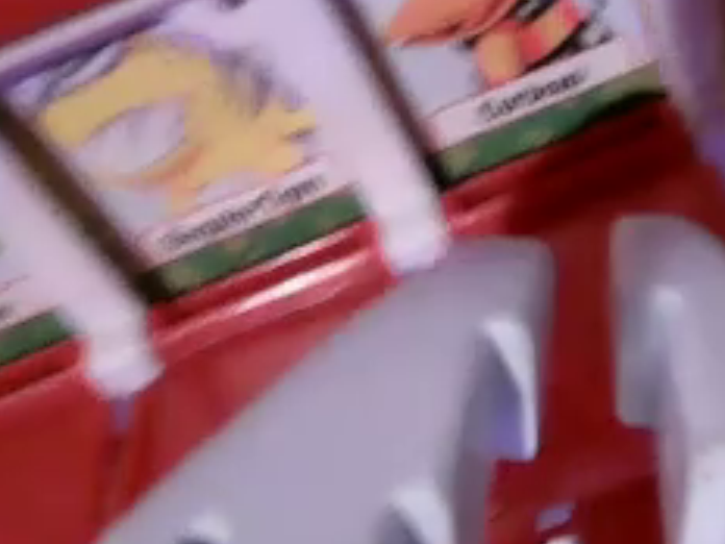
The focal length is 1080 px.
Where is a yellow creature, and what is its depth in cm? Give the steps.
Position in the image: (179, 148)
Edge pixels: (86, 79), (281, 176)
Size in pixels = sqrt((281 - 86)^2 + (176 - 79)^2) = 218 px
True size: about 2.0 cm
Distance = focal length * true size / size in pixels = 1080 * 2.0 / 218 = 9.9 cm
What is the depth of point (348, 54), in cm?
9.4
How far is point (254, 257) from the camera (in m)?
0.113
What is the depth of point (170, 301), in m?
0.112
